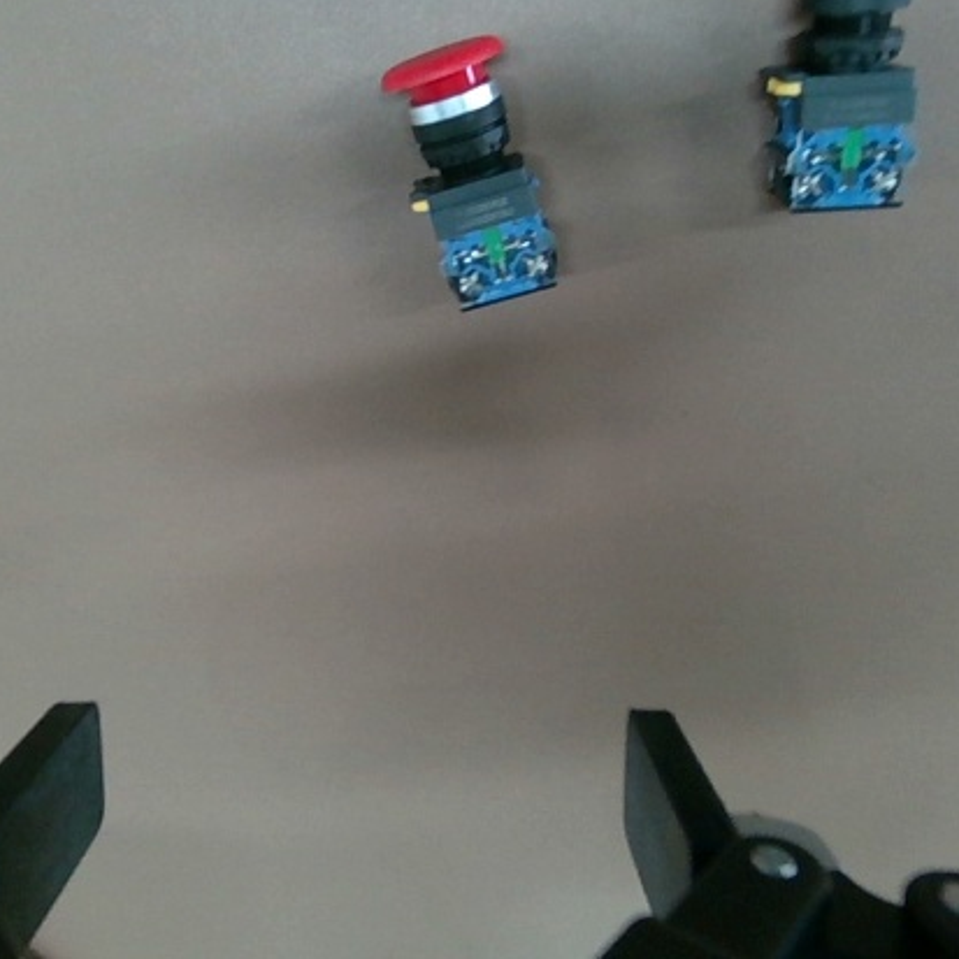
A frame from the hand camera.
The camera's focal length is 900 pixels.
Input: how far do I still have to push forward to be even with the red-capped button @ [449, 70]
Write numbers in words.
Output: Eleven centimetres.
Input: What planar move lines the claw up with the red-capped button @ [449, 70], no forward motion? Write numbers in words.
Output: Right by two centimetres, up by fourteen centimetres.
